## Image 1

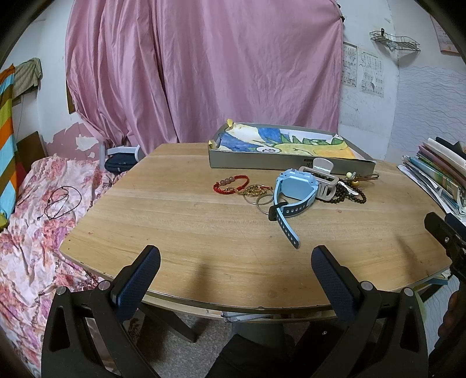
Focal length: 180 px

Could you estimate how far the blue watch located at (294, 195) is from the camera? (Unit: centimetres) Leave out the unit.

23.8

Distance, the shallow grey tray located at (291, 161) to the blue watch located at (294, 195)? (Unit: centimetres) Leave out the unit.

9.0

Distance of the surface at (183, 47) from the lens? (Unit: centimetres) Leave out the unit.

64.4

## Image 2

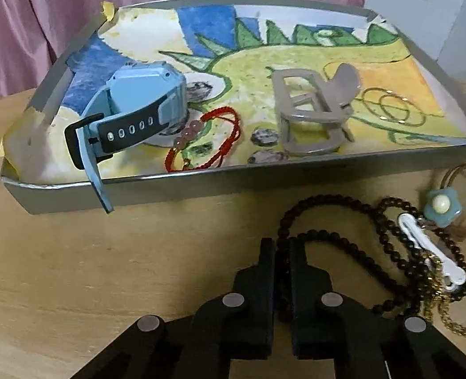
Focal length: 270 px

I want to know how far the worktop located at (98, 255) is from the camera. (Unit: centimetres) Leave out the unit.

13.4

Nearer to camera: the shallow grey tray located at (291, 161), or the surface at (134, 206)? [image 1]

surface at (134, 206)

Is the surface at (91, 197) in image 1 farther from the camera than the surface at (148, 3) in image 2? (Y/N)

Y.

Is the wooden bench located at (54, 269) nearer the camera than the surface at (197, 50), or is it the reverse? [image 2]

wooden bench located at (54, 269)

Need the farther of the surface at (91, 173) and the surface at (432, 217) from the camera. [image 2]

surface at (432, 217)

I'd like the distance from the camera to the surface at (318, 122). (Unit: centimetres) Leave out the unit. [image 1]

84.0

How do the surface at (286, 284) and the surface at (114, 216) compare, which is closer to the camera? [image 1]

surface at (286, 284)

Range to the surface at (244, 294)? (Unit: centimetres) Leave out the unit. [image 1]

13.7

